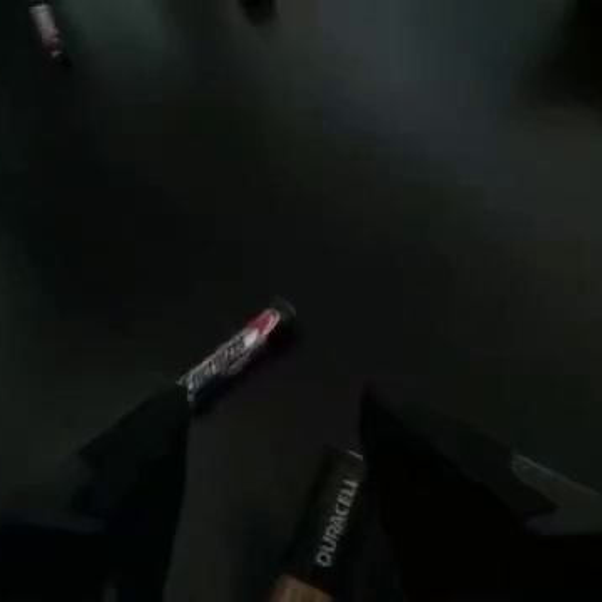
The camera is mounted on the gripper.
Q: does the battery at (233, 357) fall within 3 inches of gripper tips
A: Yes
